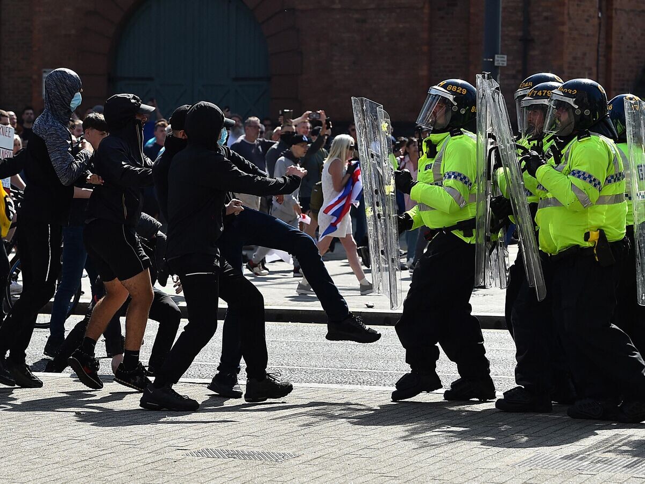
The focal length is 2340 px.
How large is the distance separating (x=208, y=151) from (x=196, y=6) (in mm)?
37358

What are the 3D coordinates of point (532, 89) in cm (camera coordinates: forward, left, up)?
(1391, -125, 90)

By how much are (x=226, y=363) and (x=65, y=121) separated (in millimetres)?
1899

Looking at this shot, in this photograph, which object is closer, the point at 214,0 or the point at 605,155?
the point at 605,155

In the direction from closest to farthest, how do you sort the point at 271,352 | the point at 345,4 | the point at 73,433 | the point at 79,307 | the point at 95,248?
the point at 73,433
the point at 95,248
the point at 271,352
the point at 79,307
the point at 345,4

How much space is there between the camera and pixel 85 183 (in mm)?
15156

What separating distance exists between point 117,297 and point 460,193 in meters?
2.61

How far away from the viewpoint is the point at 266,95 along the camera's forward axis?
5019cm

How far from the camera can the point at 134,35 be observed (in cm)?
5116

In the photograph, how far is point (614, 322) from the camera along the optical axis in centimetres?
1374

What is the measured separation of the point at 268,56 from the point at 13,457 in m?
39.4

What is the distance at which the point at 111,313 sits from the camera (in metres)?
14.9

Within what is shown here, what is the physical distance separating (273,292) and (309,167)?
14.5 ft

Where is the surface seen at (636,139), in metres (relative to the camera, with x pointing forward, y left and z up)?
(12.84, -1.72, 0.56)

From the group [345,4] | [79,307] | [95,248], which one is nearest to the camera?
[95,248]

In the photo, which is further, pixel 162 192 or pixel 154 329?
pixel 154 329

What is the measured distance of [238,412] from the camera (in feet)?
44.0

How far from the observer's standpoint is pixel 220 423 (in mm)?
12523

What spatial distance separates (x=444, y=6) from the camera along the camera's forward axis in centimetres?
4750

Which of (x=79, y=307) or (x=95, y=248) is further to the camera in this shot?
(x=79, y=307)

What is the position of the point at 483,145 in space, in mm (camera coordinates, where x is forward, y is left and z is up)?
(13367, -922, 553)

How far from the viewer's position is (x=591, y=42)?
4650 cm

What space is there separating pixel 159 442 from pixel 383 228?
3.60 metres
